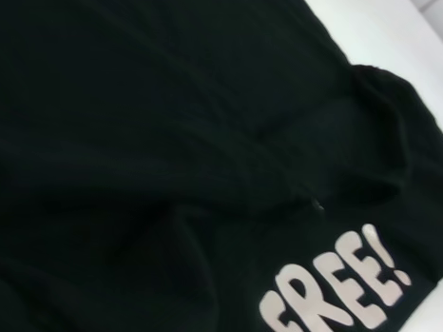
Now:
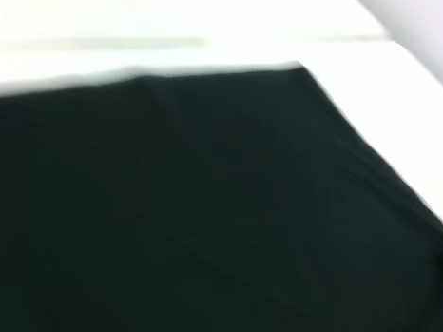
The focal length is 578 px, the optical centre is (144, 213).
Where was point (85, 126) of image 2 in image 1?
out of view
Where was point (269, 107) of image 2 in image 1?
out of view
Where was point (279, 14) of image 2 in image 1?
out of view
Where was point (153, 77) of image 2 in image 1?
out of view
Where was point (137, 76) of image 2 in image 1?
out of view
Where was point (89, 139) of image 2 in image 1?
out of view
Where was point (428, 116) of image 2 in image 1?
out of view
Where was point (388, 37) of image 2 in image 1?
out of view
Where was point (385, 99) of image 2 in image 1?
out of view
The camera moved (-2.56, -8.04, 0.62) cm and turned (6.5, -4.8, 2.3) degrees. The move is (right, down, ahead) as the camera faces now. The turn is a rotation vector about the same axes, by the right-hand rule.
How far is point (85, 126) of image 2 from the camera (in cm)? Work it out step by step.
Same point in image 1: out of view, so can't triangulate
Estimated depth: about 38.3 cm
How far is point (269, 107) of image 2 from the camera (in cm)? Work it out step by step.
Same point in image 1: out of view, so can't triangulate
Estimated depth: about 52.0 cm
